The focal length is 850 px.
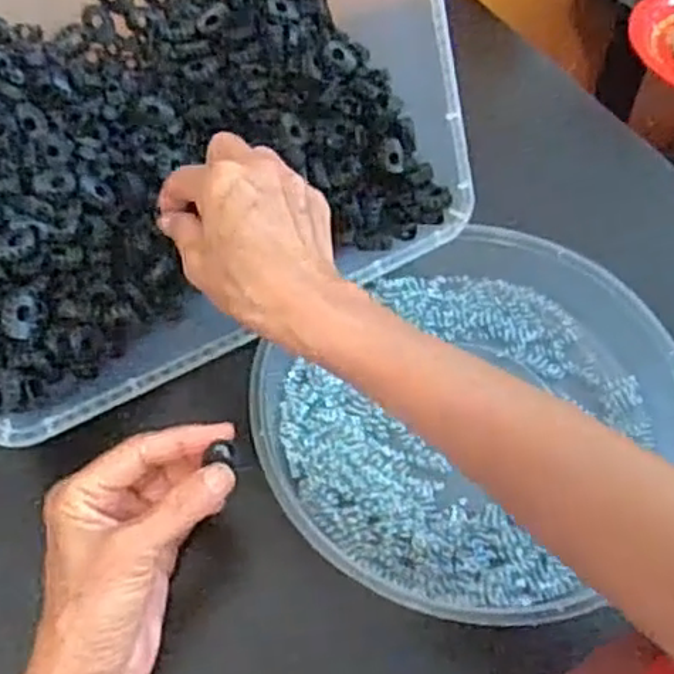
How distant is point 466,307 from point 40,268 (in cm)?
24.7

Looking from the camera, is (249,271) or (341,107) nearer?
(249,271)

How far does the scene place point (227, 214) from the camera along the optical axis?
40.0 cm

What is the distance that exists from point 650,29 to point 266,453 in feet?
1.645

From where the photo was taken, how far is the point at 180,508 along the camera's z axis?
15.02 inches

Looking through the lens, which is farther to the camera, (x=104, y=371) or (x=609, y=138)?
(x=609, y=138)

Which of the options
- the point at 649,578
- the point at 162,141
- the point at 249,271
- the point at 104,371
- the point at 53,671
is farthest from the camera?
the point at 162,141

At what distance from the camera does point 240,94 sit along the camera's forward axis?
1.669 feet

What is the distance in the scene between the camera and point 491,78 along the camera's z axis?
71.4 centimetres

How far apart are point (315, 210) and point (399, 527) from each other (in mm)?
167

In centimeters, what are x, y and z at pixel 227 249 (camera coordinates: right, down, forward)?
(-5.1, -4.2, 40.2)

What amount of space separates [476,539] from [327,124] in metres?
0.254

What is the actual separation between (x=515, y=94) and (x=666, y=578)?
0.491 meters

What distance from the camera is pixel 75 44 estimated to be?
1.619 feet

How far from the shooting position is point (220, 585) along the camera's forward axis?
0.433m

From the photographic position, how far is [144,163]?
49.1 centimetres

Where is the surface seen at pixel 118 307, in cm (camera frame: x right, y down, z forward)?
(-11.7, -1.7, 46.0)

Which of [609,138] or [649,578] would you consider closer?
[649,578]

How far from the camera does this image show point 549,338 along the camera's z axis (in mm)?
511

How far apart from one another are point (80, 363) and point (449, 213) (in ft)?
0.747

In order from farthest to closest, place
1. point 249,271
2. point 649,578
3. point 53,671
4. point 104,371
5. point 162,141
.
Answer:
point 162,141 → point 104,371 → point 249,271 → point 53,671 → point 649,578

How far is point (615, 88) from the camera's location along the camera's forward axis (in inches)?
32.98

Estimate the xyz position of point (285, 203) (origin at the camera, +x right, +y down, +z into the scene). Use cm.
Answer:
(-2.5, -6.6, 41.4)
